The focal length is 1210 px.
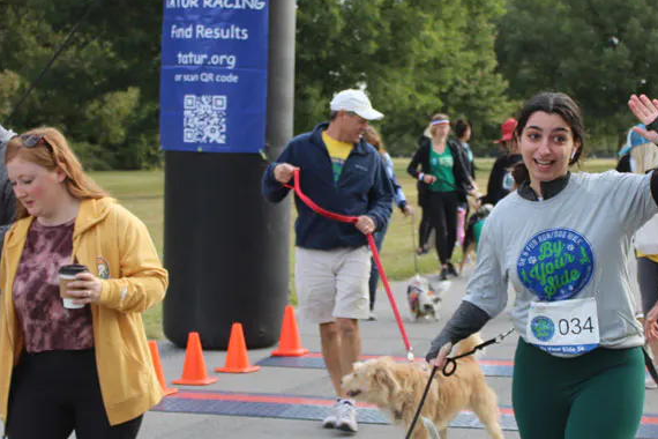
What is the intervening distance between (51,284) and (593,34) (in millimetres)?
54246

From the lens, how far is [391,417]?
6.40 meters

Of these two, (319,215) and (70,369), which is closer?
(70,369)

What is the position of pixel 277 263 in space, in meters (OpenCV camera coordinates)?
(-0.43, 0.37, 10.16)

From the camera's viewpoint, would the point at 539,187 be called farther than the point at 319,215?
No

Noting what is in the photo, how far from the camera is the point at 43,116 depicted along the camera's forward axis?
138ft

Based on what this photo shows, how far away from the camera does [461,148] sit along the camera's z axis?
15.1 metres

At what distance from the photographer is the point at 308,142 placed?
25.4 feet

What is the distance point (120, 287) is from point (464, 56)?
111 feet

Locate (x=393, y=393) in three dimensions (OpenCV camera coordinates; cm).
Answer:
(33, 91, 627)

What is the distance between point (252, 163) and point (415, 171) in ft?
17.5

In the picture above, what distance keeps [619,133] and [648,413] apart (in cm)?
5367

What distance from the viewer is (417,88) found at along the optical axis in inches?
1468

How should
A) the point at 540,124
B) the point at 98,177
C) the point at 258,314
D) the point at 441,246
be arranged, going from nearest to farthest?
the point at 540,124 < the point at 258,314 < the point at 441,246 < the point at 98,177

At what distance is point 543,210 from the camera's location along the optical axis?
3.89 m

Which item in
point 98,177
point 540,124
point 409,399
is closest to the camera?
point 540,124

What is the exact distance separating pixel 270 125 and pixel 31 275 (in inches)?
236

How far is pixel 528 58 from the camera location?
190ft

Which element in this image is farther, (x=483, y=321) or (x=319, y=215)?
(x=319, y=215)

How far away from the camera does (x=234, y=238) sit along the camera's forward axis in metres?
9.94

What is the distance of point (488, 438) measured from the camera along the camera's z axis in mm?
7245

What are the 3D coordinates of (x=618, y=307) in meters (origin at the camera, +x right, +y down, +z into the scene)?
(0.92, 0.28, 3.81)

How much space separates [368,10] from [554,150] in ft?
88.7
